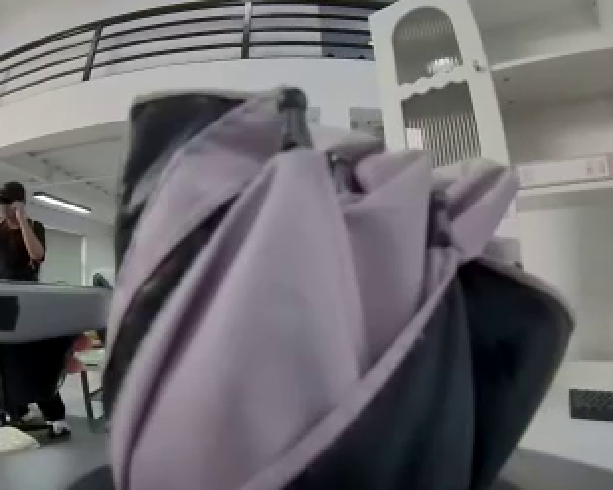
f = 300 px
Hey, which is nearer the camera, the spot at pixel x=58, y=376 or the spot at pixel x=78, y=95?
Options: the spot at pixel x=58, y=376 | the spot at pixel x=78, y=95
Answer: the spot at pixel x=58, y=376
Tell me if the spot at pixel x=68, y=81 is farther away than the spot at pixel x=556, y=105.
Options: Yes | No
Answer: Yes
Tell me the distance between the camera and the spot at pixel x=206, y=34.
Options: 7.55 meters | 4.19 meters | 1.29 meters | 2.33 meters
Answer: 2.33 meters
